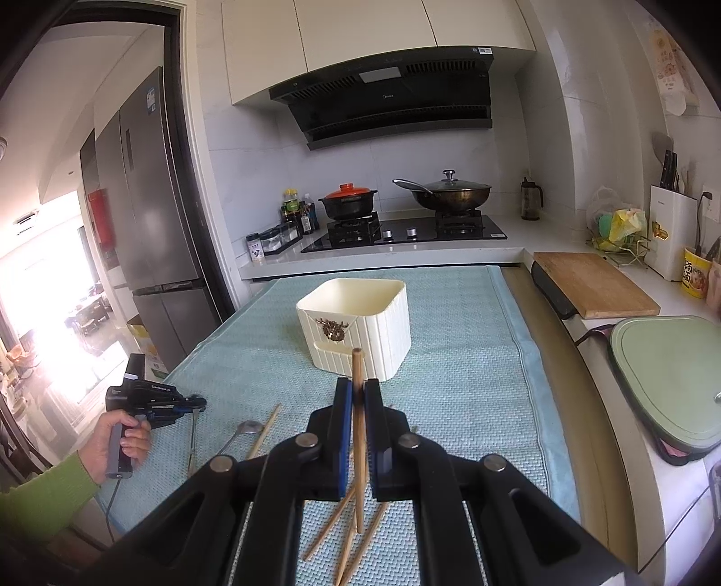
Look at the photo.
Where in the image do you see any holder, and how far from the camera (in mm)?

column 360, row 329, 400 mm

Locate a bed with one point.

Bed not visible

